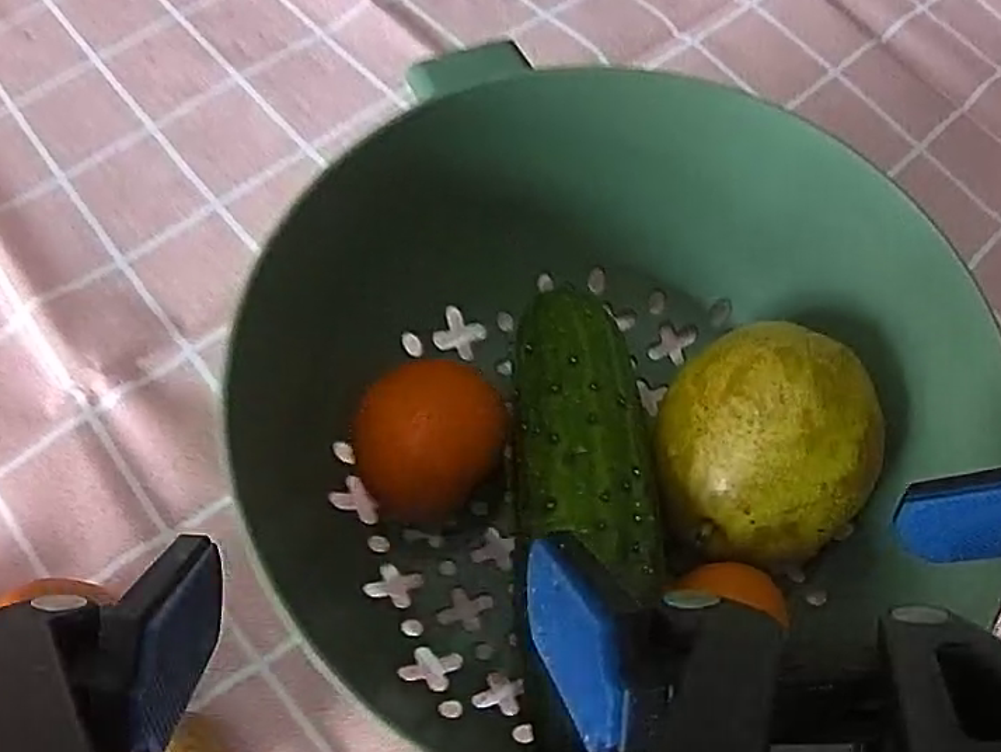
### Seen from the reverse side of a transparent slide of this photo, which side of the green colander at pixel (675, 198) is the orange at pixel (433, 420) on: right or left?
right

### Is it true or false that the orange at pixel (433, 420) lies on the side of the green colander at pixel (675, 198) opposite the left?
false

### If the photo is rotated 90 degrees clockwise, which ends up farther right: the green colander at pixel (675, 198) or the orange at pixel (433, 420)?
the green colander

